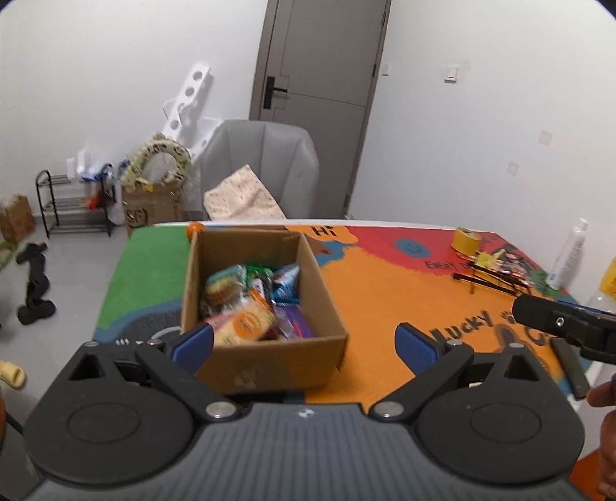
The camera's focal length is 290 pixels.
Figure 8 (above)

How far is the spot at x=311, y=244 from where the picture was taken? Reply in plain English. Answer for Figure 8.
Somewhere near 60.6 centimeters.
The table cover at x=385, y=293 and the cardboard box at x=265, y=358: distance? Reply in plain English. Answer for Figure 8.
They're about 31.0 centimeters apart.
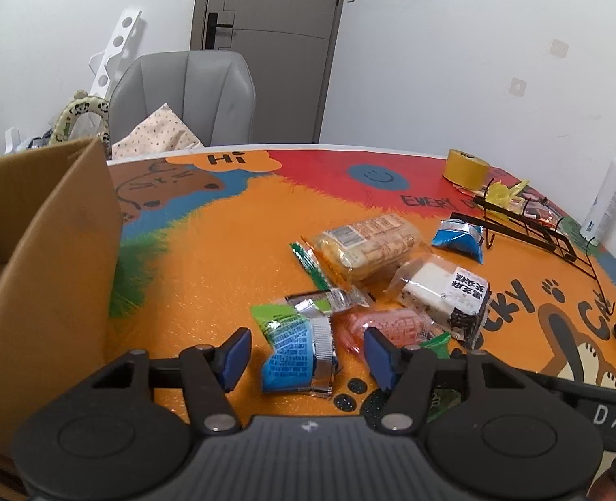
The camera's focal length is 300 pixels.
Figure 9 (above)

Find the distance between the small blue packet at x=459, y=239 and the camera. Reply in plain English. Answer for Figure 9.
Around 28.0 centimeters.
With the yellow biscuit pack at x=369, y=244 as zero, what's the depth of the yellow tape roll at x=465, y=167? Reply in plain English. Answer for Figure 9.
About 24.8 centimeters further away.
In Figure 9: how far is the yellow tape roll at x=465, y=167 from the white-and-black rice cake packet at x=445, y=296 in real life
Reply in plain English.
My estimate is 35.1 centimeters.
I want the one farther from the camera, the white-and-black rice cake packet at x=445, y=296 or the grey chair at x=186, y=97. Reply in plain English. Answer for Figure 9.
The farther one is the grey chair.
